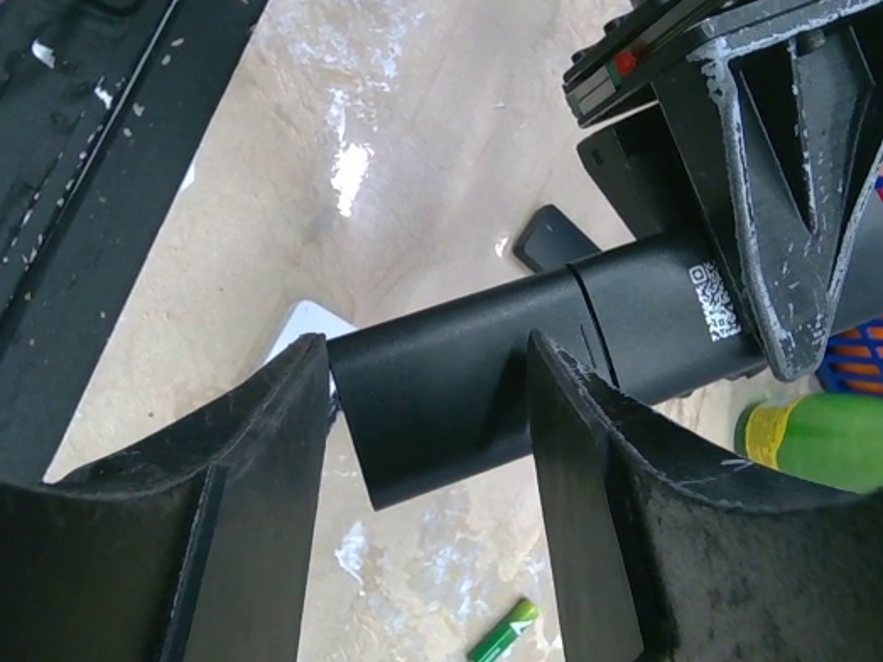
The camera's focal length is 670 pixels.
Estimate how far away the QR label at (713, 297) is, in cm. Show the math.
Real span ≈ 1.9 cm
Endpoints: (702, 263), (727, 337)
Span in the image = √((727 - 702)² + (337 - 263)²) = 78 px
Depth = focal length × real span / span in the image = 670 × 1.9 / 78 = 16.3 cm
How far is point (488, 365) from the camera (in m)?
0.147
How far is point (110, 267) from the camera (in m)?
0.293
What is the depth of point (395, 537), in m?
0.330
